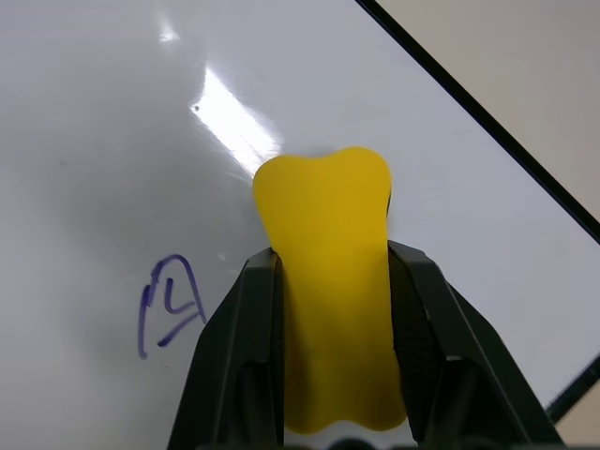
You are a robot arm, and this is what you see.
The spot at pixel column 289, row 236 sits 90 millimeters from the camera.
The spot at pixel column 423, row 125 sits 120 millimeters from the camera.
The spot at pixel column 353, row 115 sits 121 millimeters from the camera.
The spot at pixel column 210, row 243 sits 118 millimeters from the camera.
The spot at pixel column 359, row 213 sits 91 millimeters from the camera.
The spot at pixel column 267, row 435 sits 67 millimeters from the camera.
